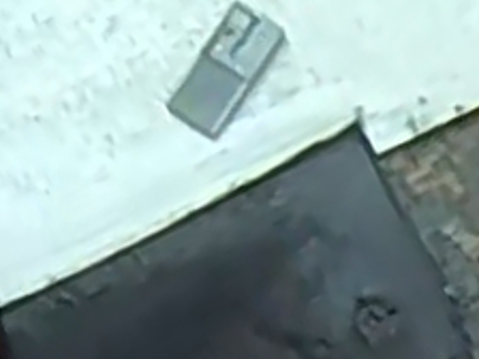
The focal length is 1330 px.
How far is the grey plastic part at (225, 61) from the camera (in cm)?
28.5
